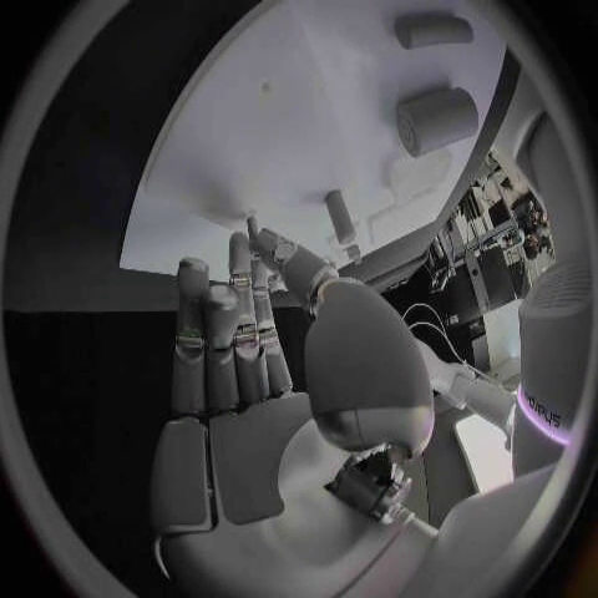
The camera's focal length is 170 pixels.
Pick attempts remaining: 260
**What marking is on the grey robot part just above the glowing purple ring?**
Dark lettering

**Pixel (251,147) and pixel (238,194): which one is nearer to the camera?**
pixel (251,147)

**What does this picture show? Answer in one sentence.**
A grey robot hand reaches toward a pale tabletop with several cylindrical objects on it, seen through a round wide-angle lens.

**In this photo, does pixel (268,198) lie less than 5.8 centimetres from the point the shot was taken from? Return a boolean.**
false

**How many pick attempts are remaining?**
260 pick attempts

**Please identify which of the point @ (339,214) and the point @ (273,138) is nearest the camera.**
point @ (273,138)

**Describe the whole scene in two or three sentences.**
A jointed grey robot hand is held near the edge of a pale table, where a few rounded, cylinder-like objects are lying. On the right is part of the robot's body or arm with a glowing purple ring, and behind it are cables and cluttered equipment. The view is circular and dark around the edges.

